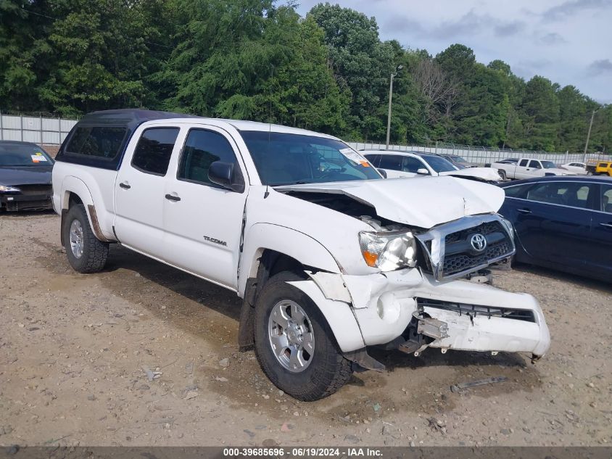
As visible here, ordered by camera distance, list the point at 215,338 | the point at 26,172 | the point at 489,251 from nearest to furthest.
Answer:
the point at 489,251 < the point at 215,338 < the point at 26,172

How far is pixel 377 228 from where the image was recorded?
3509 millimetres

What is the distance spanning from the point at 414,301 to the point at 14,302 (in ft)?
14.0

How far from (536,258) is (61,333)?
6201mm

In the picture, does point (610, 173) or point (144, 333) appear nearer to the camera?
point (144, 333)

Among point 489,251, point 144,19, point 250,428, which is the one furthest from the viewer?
point 144,19

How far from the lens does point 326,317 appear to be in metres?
3.36

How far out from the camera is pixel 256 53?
3735cm

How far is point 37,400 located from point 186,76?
1498 inches

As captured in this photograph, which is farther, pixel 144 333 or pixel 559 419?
pixel 144 333

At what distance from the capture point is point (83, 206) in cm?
637

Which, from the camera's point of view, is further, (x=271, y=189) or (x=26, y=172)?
(x=26, y=172)

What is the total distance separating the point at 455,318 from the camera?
12.1 feet

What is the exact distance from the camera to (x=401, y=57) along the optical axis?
6174cm

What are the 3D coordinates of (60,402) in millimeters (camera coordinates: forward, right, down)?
(3597, -1701, 1196)

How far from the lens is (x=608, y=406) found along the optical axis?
3.88 meters

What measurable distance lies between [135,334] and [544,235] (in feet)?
18.6

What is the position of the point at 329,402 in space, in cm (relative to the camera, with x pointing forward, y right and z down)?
(372, 17, 124)

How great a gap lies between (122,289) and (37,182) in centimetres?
596

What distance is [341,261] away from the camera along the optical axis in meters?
3.40

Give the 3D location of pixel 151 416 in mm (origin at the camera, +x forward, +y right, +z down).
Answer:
(3475, -1032, 1253)

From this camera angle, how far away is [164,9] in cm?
4185

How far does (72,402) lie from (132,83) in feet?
125
